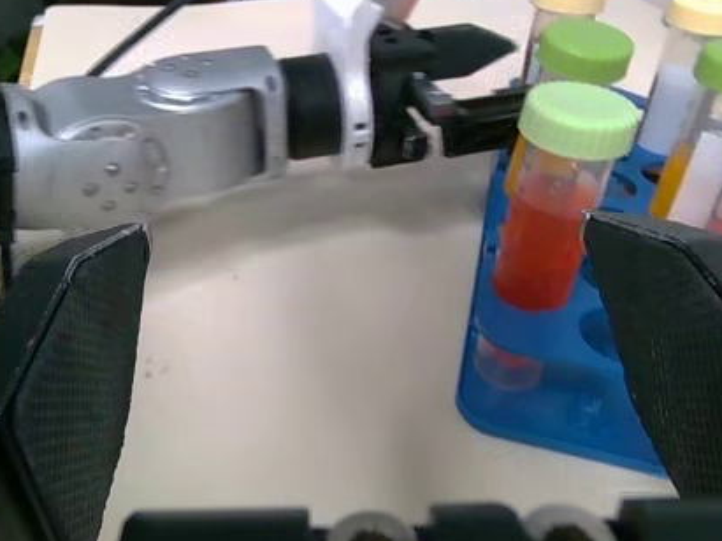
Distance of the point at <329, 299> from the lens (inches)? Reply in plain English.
The point at <329, 299> is at a depth of 12.0 inches.
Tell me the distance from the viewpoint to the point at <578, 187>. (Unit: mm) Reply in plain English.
Relative to the camera, the point at <578, 187> sits at a depth of 217 millimetres.
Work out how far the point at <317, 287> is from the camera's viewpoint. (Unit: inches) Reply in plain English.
The depth of the point at <317, 287> is 12.2 inches.
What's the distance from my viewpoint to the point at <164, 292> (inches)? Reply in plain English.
The point at <164, 292> sits 11.7 inches from the camera.
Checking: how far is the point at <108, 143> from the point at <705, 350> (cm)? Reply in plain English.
distance from the point at <108, 143> to the point at <705, 350> is roughly 22.1 centimetres
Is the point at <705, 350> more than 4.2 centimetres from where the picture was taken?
yes
